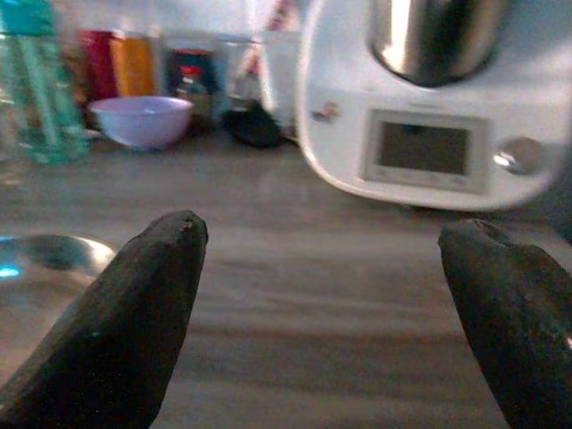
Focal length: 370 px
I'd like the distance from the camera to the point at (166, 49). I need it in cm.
60.5
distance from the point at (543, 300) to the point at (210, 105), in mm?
612
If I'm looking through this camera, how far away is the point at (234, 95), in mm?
603
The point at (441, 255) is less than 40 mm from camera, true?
No
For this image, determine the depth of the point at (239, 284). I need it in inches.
10.0
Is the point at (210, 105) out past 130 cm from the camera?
No
